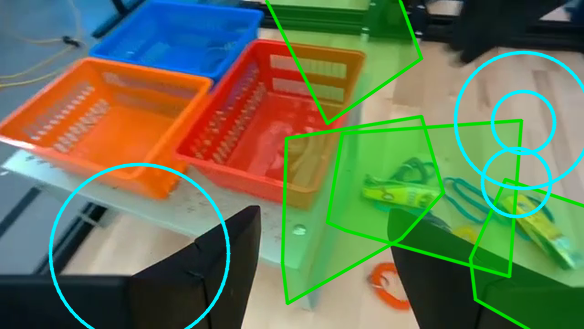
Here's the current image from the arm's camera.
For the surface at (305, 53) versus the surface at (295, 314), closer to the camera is the surface at (305, 53).
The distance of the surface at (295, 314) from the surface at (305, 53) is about 28.0cm.
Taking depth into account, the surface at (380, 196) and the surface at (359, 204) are 3.4cm apart.
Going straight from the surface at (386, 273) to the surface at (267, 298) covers 14.3cm.
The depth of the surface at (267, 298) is 34.5cm.
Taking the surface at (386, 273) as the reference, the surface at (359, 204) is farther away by 5.8cm.
